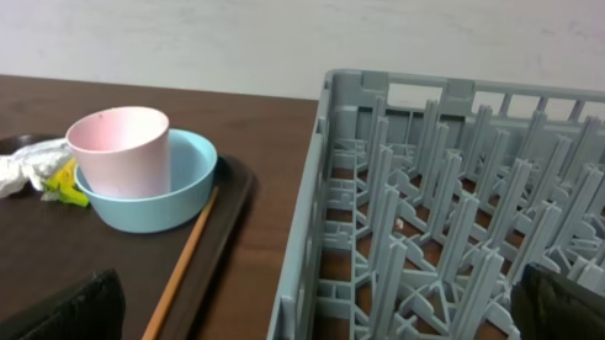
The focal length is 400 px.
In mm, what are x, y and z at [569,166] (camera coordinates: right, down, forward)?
(285, -3, 417)

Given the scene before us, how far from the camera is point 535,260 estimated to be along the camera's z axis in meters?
0.305

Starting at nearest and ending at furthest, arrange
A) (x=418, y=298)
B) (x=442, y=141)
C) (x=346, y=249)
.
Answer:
(x=418, y=298) → (x=346, y=249) → (x=442, y=141)

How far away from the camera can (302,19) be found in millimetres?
555

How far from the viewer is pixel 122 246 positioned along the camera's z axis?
334mm

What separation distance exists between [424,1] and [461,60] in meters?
0.101

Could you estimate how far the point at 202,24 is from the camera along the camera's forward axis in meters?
0.575

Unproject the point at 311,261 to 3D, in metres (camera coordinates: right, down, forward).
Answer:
(0.005, 0.056, 0.247)

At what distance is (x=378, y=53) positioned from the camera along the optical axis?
22.33 inches

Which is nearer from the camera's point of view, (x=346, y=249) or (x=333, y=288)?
(x=333, y=288)

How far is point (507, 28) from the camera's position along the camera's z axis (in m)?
0.528

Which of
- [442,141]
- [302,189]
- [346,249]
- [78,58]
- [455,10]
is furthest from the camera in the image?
[78,58]

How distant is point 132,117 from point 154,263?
0.419 feet

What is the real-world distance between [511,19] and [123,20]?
1.805ft

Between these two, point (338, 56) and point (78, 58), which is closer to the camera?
point (338, 56)

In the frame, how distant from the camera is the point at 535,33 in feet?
1.727

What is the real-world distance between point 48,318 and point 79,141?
0.285 metres

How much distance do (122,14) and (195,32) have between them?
110 millimetres

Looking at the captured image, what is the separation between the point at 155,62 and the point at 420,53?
15.69 inches

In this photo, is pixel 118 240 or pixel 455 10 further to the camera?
pixel 455 10

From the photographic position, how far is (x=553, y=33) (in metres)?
0.524

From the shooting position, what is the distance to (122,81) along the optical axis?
63.7 centimetres

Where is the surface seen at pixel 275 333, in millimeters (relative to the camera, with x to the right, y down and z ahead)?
(-11, 66, 164)
